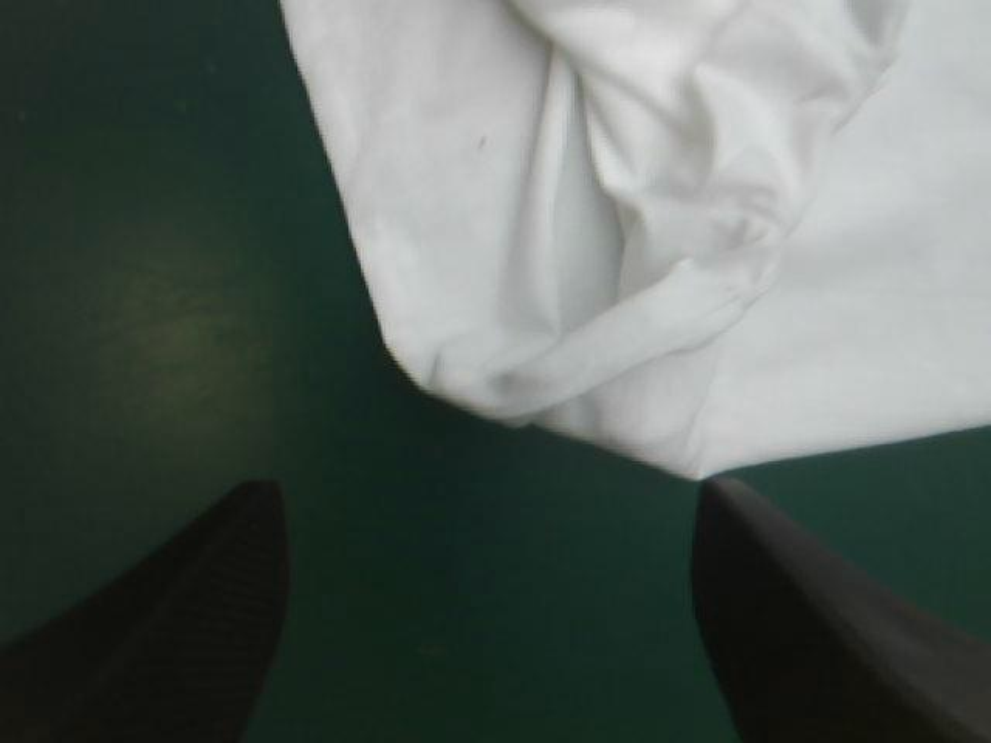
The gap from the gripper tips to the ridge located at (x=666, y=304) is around eleven centimetres.
